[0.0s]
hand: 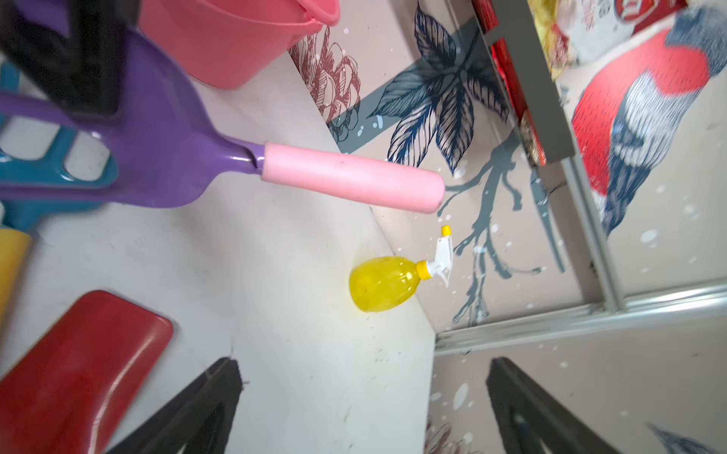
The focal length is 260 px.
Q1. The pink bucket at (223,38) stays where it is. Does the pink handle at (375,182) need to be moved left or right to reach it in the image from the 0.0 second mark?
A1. left

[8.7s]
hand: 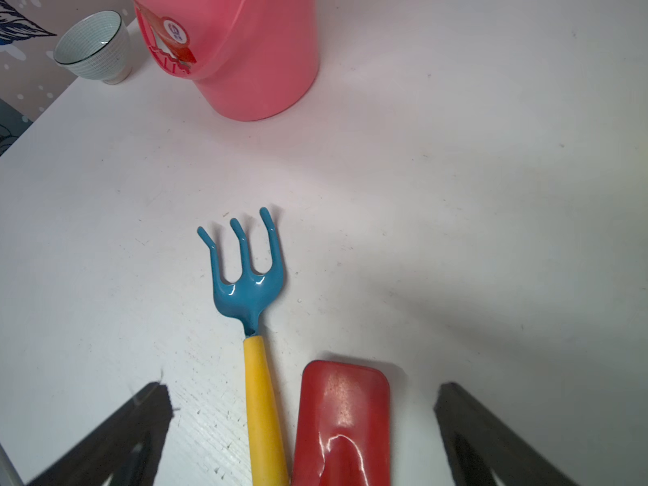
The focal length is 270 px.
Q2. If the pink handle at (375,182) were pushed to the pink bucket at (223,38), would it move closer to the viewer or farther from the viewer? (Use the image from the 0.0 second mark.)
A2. farther

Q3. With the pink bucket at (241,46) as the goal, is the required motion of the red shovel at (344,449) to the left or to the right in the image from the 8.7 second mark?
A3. left

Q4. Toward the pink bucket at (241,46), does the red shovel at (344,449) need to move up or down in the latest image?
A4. up

